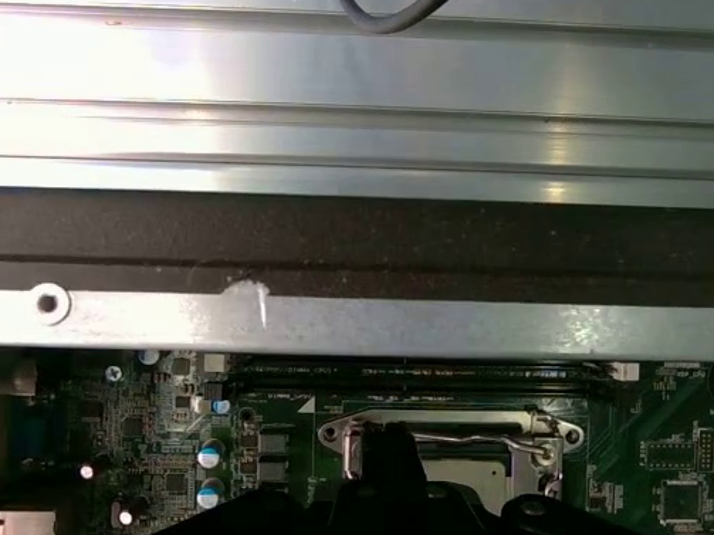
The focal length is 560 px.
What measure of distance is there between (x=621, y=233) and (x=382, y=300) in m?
0.030

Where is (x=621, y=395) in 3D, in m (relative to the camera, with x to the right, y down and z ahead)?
(0.104, 0.050, 0.220)

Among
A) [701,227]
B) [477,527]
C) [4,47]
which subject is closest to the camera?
[701,227]

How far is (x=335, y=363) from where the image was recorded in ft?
0.712

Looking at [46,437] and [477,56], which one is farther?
[477,56]

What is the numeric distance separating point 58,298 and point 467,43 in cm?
22.0

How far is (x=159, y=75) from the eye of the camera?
242 millimetres

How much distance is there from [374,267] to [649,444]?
207 mm

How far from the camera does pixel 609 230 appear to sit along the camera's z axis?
6.8 cm

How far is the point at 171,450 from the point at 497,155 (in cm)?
18.4

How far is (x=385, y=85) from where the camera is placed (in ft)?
0.809

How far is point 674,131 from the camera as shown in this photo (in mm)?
252

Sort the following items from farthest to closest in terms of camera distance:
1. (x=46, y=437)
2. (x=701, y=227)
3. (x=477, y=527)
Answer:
(x=46, y=437) → (x=477, y=527) → (x=701, y=227)

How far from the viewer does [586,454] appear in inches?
8.76

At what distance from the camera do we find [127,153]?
0.245 metres

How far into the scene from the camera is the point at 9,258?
6.5 cm

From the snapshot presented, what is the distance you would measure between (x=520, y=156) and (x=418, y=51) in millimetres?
65

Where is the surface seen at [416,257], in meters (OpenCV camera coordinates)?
(0.007, -0.001, 0.066)

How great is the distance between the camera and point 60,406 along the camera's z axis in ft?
0.707

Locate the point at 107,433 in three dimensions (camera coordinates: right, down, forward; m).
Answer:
(-0.096, 0.064, 0.216)

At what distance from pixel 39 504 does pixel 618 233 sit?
20.5 cm

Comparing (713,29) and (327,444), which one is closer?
(327,444)

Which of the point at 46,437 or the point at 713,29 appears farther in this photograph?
the point at 713,29
